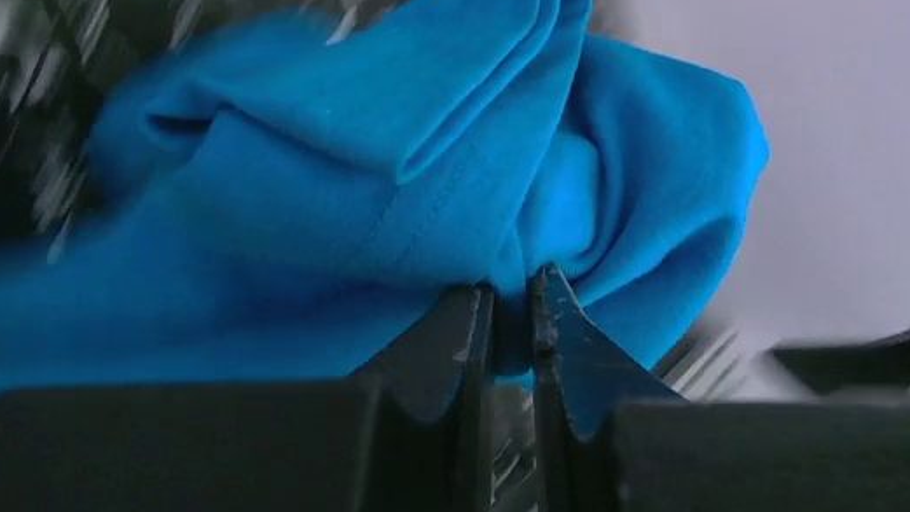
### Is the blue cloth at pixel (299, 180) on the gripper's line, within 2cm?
no

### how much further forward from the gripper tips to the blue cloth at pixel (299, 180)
Close to 0.013m.

